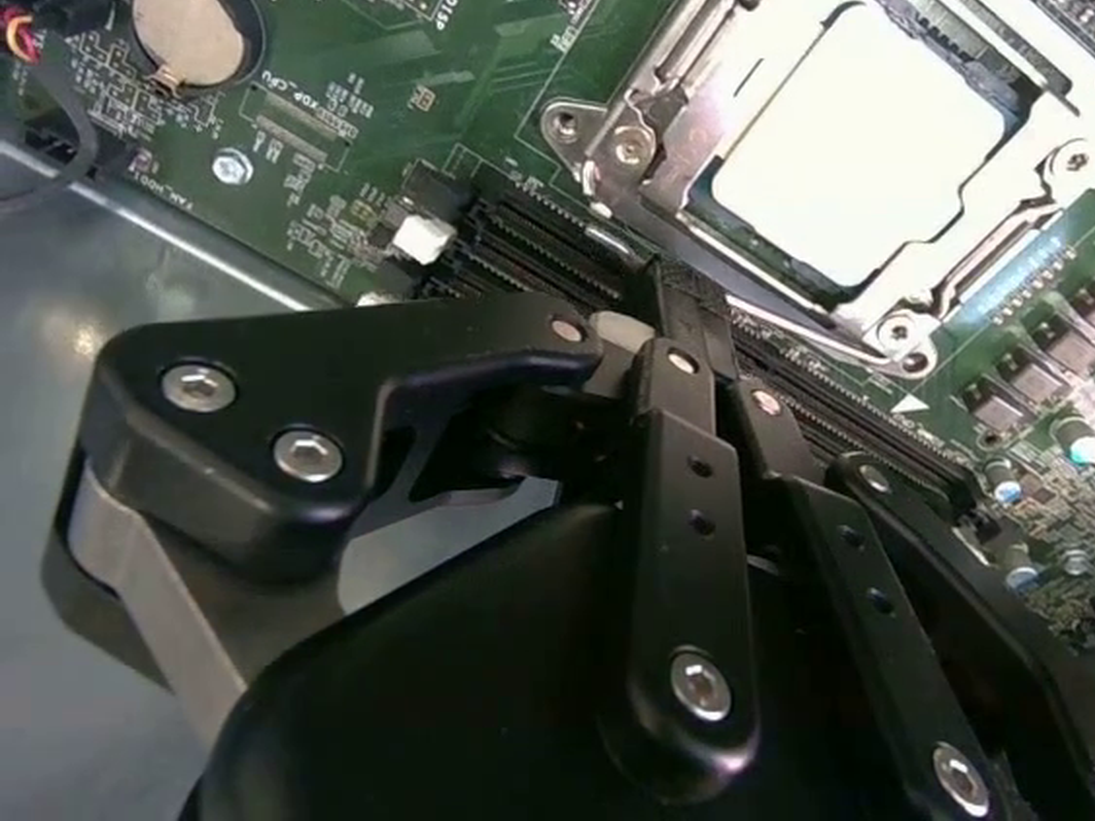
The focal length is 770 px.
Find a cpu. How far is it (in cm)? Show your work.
Position in the image: (856, 129)
Edges: (783, 251), (941, 61)
Size in the image = sqrt((941 - 783)^2 + (251 - 61)^2) = 247 px
Real size ≈ 4.4 cm
Distance = focal length * real size / size in the image = 770 * 4.4 / 247 = 13.7 cm
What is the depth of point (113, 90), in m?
0.153
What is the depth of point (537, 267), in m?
0.165
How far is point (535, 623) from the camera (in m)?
0.072
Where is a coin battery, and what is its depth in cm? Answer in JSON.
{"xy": [191, 24], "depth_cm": 13.9}
